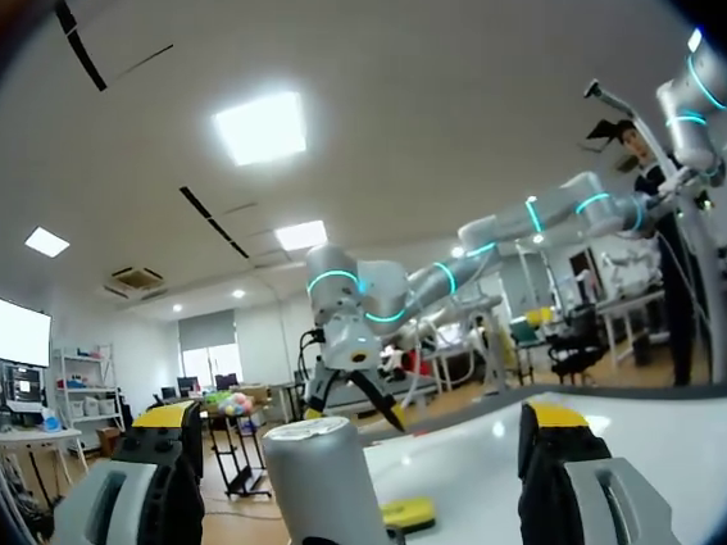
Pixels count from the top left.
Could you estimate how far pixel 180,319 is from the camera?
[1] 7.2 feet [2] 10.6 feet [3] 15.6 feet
3
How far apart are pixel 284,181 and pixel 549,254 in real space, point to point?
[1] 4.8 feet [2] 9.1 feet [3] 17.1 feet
3
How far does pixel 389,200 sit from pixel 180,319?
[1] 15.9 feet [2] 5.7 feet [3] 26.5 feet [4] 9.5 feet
1
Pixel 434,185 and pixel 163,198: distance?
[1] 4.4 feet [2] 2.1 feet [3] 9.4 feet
3
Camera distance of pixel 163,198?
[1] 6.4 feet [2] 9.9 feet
1
